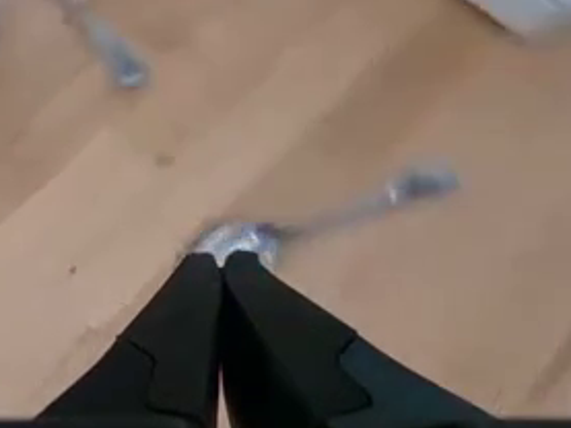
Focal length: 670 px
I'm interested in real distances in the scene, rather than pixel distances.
[request] How far does the point at (69, 44) sit from the point at (108, 192)?
[reply] roughly 0.121m
[request] How much distance separates the camera from the point at (522, 145)?
[reply] roughly 0.450m
[request] Is the point at (69, 44) nearer the camera than the point at (66, 260), or is it the reverse?
[reply] the point at (66, 260)
[request] Kindly provide the distance between the point at (168, 317) and the point at (536, 208).
[reply] roughly 0.388m
[request] Which is farther out, the point at (168, 317) or the point at (536, 208)?
[reply] the point at (536, 208)
[request] From where this photo was taken, how far away is the point at (79, 196)?
[reply] roughly 0.403m
[request] Estimate, in the real 3D scene, the distance from the point at (522, 145) to the point at (66, 260).
[reply] roughly 0.290m
[request] From where this photo was taken, how far away is the point at (108, 192)?
[reply] roughly 0.406m
